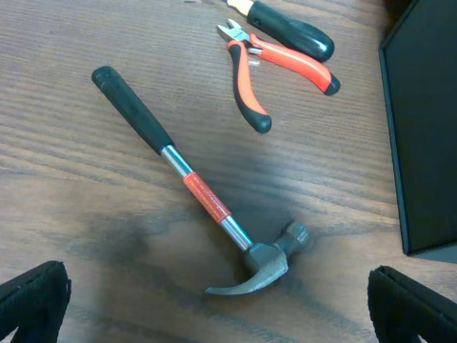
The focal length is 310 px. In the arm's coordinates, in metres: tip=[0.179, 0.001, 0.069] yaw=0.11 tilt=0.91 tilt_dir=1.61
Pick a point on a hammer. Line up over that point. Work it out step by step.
Hammer: at (266, 257)
Where the gripper would land: (204, 298)
Error right in the picture ≈ 0.031 m
Error up in the picture ≈ 0.020 m
Picture right, in the arm's axes = (cos(yaw), sin(yaw)) = (cos(0.11), sin(0.11)) = (0.994, 0.110)
Picture up, in the arm's axes = (-sin(yaw), cos(yaw)) = (-0.110, 0.994)
Move = error right * picture right + error up * picture up = 0.031 * (0.994, 0.110) + 0.020 * (-0.110, 0.994) = (0.029, 0.023) m
Goal = tip + move = (0.179, 0.001) + (0.029, 0.023) = (0.208, 0.024) m
Length of the move = sqrt(0.029^2 + 0.023^2) = 0.037 m
Lined up before the move (within 0.02 m)? 0.037 >= 0.02, so no
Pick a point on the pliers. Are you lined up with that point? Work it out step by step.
Pliers: at (247, 43)
Where the gripper would land: (204, 298)
Error right in the picture ≈ 0.026 m
Error up in the picture ≈ 0.185 m
Picture right, in the arm's axes = (cos(yaw), sin(yaw)) = (cos(0.11), sin(0.11)) = (0.994, 0.110)
Picture up, in the arm's axes = (-sin(yaw), cos(yaw)) = (-0.110, 0.994)
Move = error right * picture right + error up * picture up = 0.026 * (0.994, 0.110) + 0.185 * (-0.110, 0.994) = (0.005, 0.187) m
Goal = tip + move = (0.179, 0.001) + (0.005, 0.187) = (0.184, 0.188) m
Length of the move = sqrt(0.005^2 + 0.187^2) = 0.187 m
Lined up (within 0.02 m)? 0.187 >= 0.02, so no
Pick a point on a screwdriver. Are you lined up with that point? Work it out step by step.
Screwdriver: at (301, 37)
Where the gripper would land: (204, 298)
Error right in the picture ≈ 0.068 m
Error up in the picture ≈ 0.190 m
Picture right, in the arm's axes = (cos(yaw), sin(yaw)) = (cos(0.11), sin(0.11)) = (0.994, 0.110)
Picture up, in the arm's axes = (-sin(yaw), cos(yaw)) = (-0.110, 0.994)
Move = error right * picture right + error up * picture up = 0.068 * (0.994, 0.110) + 0.190 * (-0.110, 0.994) = (0.047, 0.196) m
Goal = tip + move = (0.179, 0.001) + (0.047, 0.196) = (0.226, 0.197) m
Length of the move = sqrt(0.047^2 + 0.196^2) = 0.202 m
Lined up (within 0.02 m)? 0.202 >= 0.02, so no
